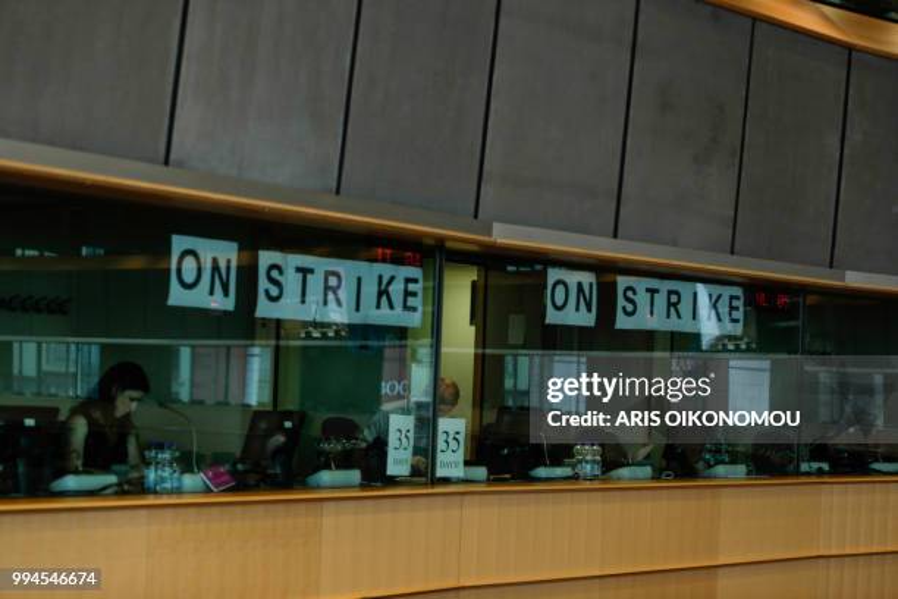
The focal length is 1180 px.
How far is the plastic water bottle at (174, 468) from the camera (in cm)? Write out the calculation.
Edges: (173, 444), (174, 493)
Real span ≈ 29.0 cm
Apparent span = sqrt((174 - 173)^2 + (493 - 444)^2) = 49 px
Distance = focal length * real span / apparent span = 1180 * 29.0 / 49 = 698.4 cm
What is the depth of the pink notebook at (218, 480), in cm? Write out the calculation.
Edges: (205, 485), (231, 472)
Real span ≈ 17.4 cm
Apparent span = sqrt((231 - 205)^2 + (485 - 472)^2) = 29 px
Distance = focal length * real span / apparent span = 1180 * 17.4 / 29 = 708.0 cm
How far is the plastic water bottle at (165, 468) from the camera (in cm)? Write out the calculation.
Edges: (165, 443), (164, 493)
Real span ≈ 29.7 cm
Apparent span = sqrt((165 - 164)^2 + (493 - 443)^2) = 50 px
Distance = focal length * real span / apparent span = 1180 * 29.7 / 50 = 700.9 cm
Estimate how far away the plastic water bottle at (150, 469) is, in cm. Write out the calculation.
Edges: (149, 445), (150, 493)
Real span ≈ 28.3 cm
Apparent span = sqrt((150 - 149)^2 + (493 - 445)^2) = 48 px
Distance = focal length * real span / apparent span = 1180 * 28.3 / 48 = 695.7 cm
